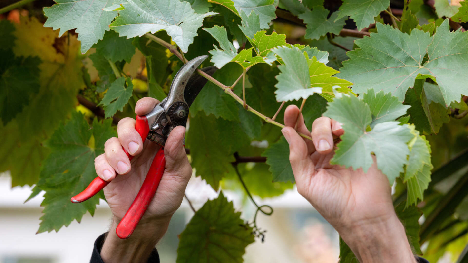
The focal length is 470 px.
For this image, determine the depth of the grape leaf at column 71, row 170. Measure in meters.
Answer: Close to 0.595 m.
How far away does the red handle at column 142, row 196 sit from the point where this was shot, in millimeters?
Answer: 482 mm.
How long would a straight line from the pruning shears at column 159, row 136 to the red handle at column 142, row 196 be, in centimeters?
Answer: Around 6.5 cm.
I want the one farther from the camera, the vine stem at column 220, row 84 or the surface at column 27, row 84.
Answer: The surface at column 27, row 84 is further.
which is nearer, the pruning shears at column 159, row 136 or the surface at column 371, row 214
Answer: Going with the surface at column 371, row 214.
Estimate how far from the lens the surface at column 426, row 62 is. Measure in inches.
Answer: Maybe 18.0 in.
